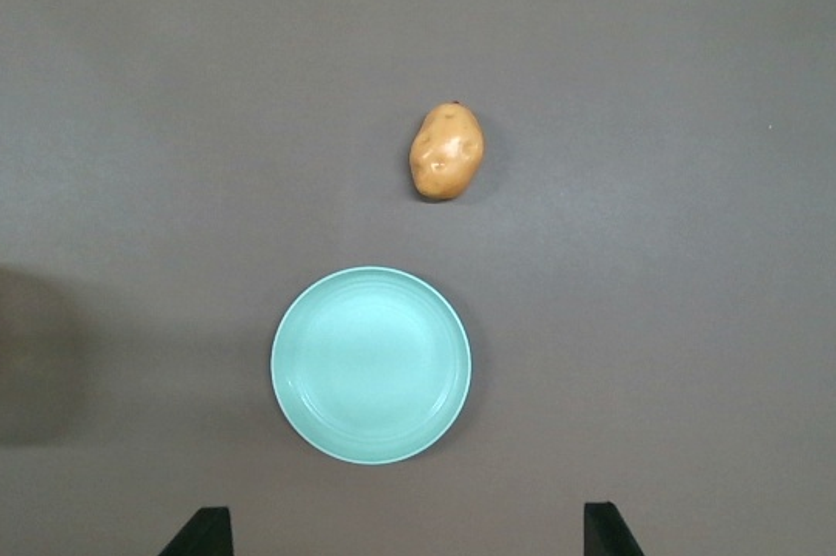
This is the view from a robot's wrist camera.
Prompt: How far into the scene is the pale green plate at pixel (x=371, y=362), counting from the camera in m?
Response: 0.604

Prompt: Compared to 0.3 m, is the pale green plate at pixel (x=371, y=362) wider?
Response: no

